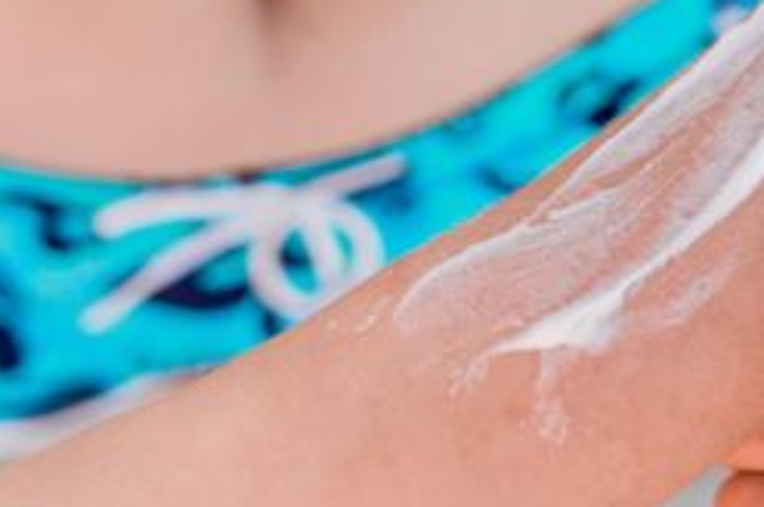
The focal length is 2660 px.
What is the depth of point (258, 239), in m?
0.75
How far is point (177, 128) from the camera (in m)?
0.73
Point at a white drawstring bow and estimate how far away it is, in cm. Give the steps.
Pixel: (255, 233)
Opposite edges: (85, 313), (369, 221)
Apparent span = sqrt((369 - 85)^2 + (313 - 221)^2) = 299 px
Real span ≈ 8.5 cm
Depth = focal length * real span / apparent span = 2660 * 8.5 / 299 = 75.6 cm
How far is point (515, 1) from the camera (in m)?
0.75
